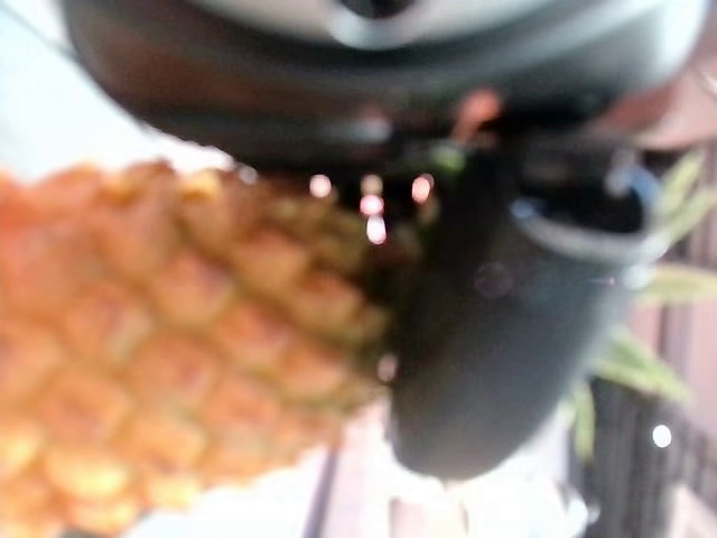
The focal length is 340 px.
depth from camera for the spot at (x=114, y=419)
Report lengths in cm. 7.4 centimeters
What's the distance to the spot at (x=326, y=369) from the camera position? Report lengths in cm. 7.7 centimeters
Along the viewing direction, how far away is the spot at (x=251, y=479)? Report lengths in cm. 8.3 centimeters
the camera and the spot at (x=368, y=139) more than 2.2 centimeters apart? yes
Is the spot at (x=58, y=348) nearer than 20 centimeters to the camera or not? yes
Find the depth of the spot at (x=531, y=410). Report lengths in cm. 6.4 centimeters
